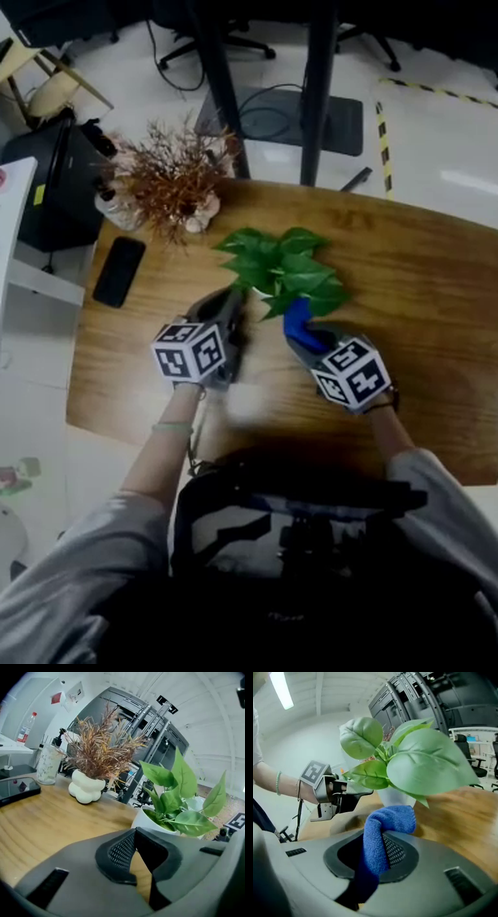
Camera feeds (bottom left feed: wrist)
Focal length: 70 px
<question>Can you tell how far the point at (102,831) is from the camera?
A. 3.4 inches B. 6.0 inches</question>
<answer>B</answer>
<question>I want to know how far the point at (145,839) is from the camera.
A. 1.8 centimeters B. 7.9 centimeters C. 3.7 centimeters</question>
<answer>B</answer>
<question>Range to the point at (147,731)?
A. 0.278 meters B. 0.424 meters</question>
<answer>B</answer>
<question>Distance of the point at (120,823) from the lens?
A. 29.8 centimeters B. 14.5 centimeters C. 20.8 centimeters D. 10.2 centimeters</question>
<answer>C</answer>
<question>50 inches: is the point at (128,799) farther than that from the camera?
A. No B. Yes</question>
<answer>A</answer>
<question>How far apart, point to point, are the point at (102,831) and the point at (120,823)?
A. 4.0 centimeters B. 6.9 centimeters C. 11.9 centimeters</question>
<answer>B</answer>
